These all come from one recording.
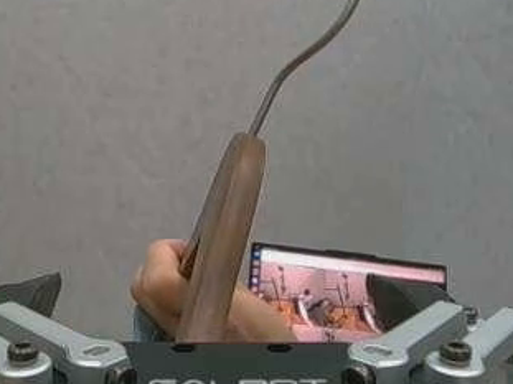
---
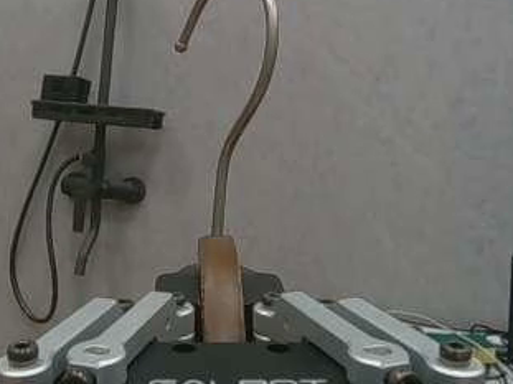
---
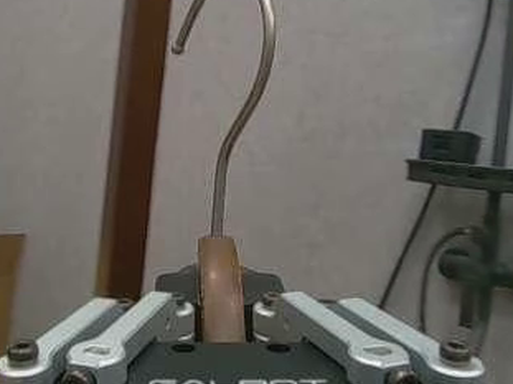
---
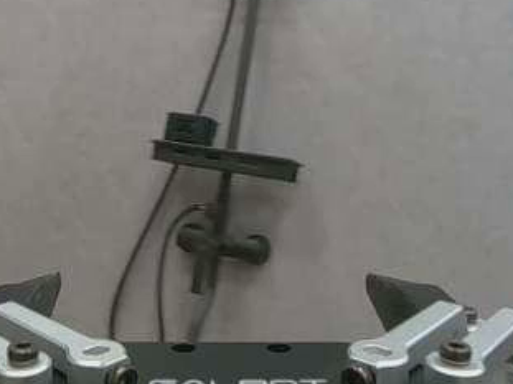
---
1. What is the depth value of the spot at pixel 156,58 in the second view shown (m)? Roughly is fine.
The depth is 1.4 meters.
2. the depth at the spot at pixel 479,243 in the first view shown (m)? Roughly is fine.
About 1.3 meters from the camera.
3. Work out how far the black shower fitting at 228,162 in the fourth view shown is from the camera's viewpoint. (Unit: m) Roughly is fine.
1.2 meters from the camera.
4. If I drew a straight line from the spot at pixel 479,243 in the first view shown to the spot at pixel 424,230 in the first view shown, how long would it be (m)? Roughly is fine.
Roughly 0.1 meters.
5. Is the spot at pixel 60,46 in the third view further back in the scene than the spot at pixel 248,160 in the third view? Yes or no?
yes
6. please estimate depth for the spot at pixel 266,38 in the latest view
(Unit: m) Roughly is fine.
Around 1.3 meters.
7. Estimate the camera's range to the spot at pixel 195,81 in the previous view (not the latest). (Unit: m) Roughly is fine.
I'd estimate 1.6 meters.
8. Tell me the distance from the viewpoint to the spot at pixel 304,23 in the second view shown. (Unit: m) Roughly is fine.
Approximately 1.4 meters.
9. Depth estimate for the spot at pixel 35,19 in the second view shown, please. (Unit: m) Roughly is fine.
It's roughly 1.5 meters from the lens.
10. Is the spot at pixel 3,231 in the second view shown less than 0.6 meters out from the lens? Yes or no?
no
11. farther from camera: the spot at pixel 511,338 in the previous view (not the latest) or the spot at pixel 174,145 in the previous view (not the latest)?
I think the spot at pixel 174,145 in the previous view (not the latest).
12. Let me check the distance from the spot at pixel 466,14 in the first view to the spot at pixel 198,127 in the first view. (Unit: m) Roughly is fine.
approx 0.6 meters
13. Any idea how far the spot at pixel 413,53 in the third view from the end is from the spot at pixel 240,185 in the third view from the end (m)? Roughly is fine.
Best guess: 0.5 meters.
